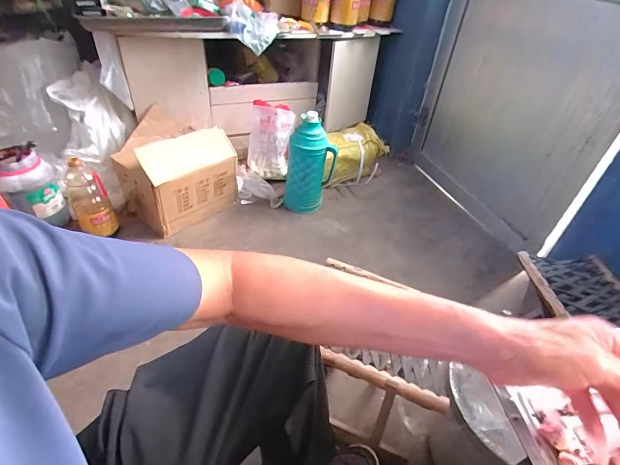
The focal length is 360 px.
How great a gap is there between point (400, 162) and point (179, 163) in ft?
3.369

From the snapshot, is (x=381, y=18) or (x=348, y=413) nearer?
(x=348, y=413)

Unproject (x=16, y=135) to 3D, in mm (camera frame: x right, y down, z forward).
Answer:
(-993, -329, 1207)

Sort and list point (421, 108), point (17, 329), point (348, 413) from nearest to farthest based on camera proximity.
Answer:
point (17, 329), point (348, 413), point (421, 108)

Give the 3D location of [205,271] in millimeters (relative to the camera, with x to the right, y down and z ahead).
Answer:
(-91, 34, 311)

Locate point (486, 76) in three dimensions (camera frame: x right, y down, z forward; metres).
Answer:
(0.689, -0.611, 1.397)

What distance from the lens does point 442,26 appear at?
1444 millimetres

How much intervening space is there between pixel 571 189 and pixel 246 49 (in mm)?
1171

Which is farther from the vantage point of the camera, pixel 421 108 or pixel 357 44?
pixel 421 108

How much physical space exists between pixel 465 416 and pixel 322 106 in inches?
49.57

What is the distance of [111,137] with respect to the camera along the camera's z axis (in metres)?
1.264

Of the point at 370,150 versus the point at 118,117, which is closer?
the point at 118,117

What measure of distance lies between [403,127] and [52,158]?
1.442 m

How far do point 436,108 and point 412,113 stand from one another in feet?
0.376

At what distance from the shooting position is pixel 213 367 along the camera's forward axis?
0.443 metres

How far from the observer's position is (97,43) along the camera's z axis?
1.094 metres

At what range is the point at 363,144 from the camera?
1.510 m

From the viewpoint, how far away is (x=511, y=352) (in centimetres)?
27.4

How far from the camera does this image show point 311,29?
1347mm

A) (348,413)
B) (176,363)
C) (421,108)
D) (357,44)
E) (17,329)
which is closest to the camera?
(17,329)

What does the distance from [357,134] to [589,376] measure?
1360 mm

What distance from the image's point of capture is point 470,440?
22.95 inches

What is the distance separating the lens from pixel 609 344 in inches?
10.47
